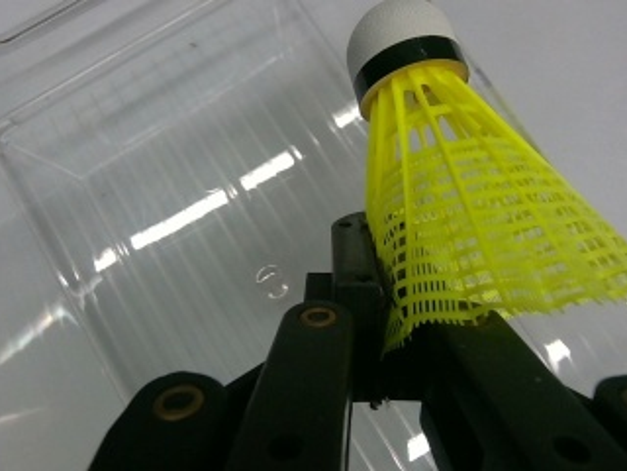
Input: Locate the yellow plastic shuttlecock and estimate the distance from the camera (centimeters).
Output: (471, 226), 7.6 cm
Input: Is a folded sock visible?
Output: Nope
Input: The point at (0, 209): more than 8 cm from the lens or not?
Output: Yep
